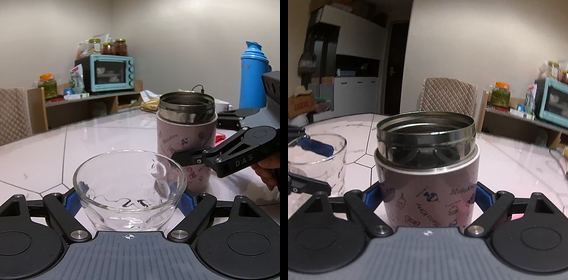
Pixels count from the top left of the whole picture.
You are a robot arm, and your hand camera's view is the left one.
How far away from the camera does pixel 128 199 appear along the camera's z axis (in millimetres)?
151

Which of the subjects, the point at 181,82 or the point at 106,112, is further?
the point at 106,112

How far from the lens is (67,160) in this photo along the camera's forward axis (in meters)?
0.329

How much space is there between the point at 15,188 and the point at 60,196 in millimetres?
205

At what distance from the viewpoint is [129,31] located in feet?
4.304

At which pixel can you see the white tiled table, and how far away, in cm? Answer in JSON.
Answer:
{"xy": [42, 157], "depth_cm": 33.3}

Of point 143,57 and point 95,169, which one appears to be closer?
point 95,169

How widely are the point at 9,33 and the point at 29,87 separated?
47.2 centimetres

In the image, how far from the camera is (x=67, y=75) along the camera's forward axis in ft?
4.027

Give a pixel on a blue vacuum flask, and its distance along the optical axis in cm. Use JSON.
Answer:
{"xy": [253, 76], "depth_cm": 48.5}

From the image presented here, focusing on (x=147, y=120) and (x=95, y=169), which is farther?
(x=147, y=120)

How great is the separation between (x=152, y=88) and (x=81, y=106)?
60.9cm

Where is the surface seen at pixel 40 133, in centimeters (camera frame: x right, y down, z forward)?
(-33.1, -2.2, 50.0)

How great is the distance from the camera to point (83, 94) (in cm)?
105.4

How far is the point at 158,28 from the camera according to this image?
1149 mm

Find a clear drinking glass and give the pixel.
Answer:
(130, 192)

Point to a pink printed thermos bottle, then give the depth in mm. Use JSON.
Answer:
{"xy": [186, 144], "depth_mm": 199}

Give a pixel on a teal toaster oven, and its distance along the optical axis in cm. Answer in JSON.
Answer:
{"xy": [114, 72], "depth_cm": 128.8}

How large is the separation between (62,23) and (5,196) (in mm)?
1417

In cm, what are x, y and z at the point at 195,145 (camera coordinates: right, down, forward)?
(6.7, 0.7, 19.9)

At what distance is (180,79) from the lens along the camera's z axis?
117.6cm

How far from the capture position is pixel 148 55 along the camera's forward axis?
1277mm
